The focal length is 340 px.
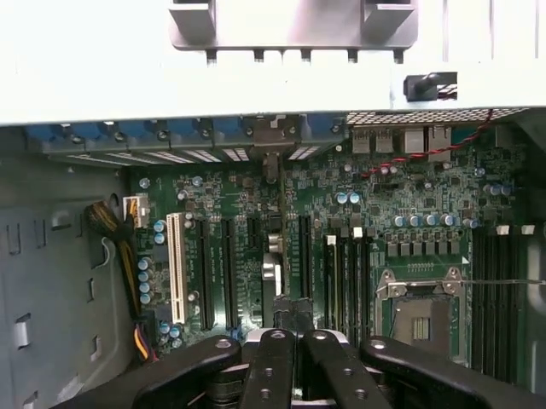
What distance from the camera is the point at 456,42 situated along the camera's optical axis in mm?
284

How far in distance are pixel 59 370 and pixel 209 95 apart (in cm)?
16.7

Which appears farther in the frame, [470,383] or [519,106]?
[519,106]

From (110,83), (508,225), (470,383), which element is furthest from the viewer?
(508,225)

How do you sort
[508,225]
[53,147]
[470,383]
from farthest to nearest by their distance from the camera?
[508,225] → [53,147] → [470,383]

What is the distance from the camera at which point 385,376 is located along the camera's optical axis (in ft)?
0.311

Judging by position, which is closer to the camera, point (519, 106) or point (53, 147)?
point (519, 106)

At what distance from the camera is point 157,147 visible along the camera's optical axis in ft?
0.523

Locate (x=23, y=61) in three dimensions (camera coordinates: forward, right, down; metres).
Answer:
(0.275, -0.206, -0.122)

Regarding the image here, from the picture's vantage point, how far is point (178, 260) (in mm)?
256

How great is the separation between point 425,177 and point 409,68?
17.2 cm

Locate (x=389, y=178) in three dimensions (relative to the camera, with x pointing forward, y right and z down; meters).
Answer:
(0.268, 0.094, -0.024)

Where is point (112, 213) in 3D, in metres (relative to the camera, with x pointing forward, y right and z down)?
(0.204, -0.097, 0.003)

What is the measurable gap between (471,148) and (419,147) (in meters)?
0.063

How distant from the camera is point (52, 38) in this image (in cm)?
27.4

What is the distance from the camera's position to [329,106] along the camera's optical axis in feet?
0.386

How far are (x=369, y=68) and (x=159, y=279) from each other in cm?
22.3

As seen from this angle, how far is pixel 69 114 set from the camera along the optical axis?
0.378 ft

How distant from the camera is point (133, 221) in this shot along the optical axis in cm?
22.7

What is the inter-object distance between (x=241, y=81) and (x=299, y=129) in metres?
0.048

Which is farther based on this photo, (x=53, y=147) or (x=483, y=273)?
(x=483, y=273)

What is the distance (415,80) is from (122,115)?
10.4 cm

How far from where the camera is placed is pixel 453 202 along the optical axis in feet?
0.895
